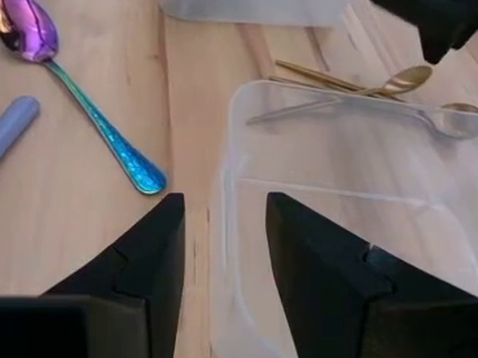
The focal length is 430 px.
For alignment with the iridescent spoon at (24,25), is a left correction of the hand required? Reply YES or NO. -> YES
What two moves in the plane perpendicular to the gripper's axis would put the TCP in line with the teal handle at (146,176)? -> left by 3.9 centimeters; down by 6.3 centimeters
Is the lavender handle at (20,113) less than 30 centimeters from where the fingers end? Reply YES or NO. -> YES
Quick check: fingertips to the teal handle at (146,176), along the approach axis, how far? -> 14.6 centimeters
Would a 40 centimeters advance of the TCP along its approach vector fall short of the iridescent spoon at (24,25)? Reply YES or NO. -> NO
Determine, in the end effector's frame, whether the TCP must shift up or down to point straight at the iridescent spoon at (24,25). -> up
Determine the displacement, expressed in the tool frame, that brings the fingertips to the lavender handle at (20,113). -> left by 12.3 centimeters; down by 3.0 centimeters; forward by 17.2 centimeters
